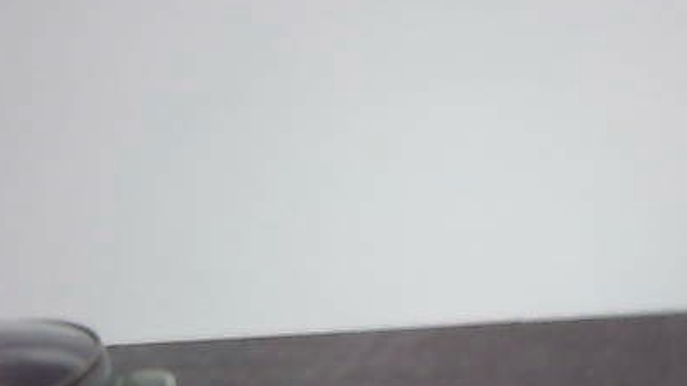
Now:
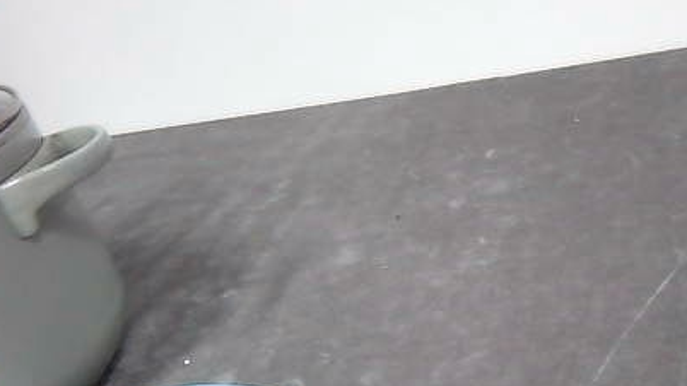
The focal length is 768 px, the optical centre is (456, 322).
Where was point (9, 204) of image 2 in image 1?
out of view
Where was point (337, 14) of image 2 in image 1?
[378, 257]
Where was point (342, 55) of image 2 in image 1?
[379, 291]
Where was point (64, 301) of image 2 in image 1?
out of view
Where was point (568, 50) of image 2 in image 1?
[584, 303]
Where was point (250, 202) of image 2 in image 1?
out of view
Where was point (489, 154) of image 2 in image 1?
out of view
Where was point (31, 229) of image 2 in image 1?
out of view
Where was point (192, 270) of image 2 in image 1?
out of view
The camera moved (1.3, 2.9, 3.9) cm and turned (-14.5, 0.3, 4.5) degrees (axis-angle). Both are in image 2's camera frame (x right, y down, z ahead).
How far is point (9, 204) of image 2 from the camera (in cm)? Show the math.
Same point in image 1: out of view, so can't triangulate
Depth ≈ 33.0 cm
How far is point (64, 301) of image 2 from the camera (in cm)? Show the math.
Same point in image 1: out of view, so can't triangulate
Depth ≈ 36.2 cm
